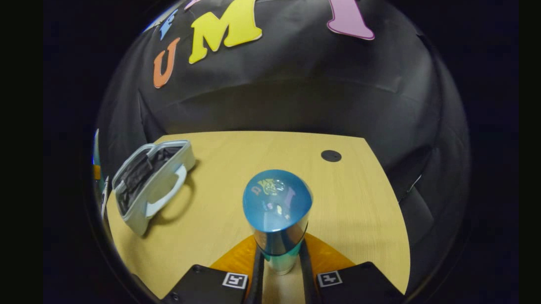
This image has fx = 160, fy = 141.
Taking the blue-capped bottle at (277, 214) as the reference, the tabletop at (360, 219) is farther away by 12.9 cm.
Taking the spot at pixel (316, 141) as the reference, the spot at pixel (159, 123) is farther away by 28.9 cm.
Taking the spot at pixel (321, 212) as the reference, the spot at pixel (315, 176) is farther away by 8.2 cm.
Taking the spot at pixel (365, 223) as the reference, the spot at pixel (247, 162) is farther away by 19.0 cm.
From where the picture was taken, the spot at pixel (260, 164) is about 36.4 cm away.
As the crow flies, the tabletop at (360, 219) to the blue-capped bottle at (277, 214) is 20.8 cm.
